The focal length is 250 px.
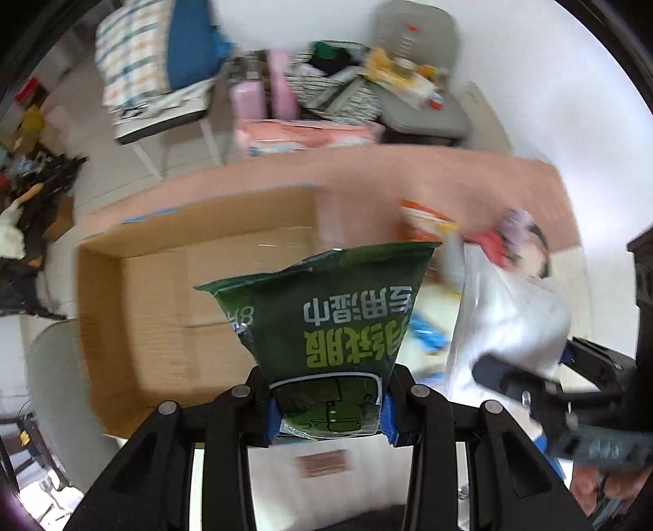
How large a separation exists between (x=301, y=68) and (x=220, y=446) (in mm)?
1039

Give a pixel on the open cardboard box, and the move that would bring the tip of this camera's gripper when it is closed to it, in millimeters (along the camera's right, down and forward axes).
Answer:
(172, 294), offset (-227, -10, 184)

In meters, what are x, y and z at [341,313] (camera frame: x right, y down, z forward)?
(0.004, 0.011, 0.077)

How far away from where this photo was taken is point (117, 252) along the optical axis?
0.277m

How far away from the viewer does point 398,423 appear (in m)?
0.067

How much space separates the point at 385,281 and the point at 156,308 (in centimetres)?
36.2

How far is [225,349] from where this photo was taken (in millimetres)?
318

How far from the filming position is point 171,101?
1.972ft

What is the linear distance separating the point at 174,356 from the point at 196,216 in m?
0.206

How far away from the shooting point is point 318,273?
7.7cm

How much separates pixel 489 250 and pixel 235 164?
17.37 inches

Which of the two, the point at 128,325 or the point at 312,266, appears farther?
the point at 128,325

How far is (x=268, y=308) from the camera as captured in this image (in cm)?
7.8

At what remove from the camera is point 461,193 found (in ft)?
1.317

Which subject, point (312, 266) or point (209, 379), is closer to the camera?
point (312, 266)

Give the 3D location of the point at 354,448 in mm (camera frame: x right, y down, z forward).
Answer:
(42, 272, 331)

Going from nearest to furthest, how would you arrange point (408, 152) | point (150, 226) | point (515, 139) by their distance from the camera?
1. point (150, 226)
2. point (408, 152)
3. point (515, 139)

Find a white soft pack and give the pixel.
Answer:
(510, 319)

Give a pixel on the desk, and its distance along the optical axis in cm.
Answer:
[449,184], 40.0 cm

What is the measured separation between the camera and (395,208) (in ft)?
1.243
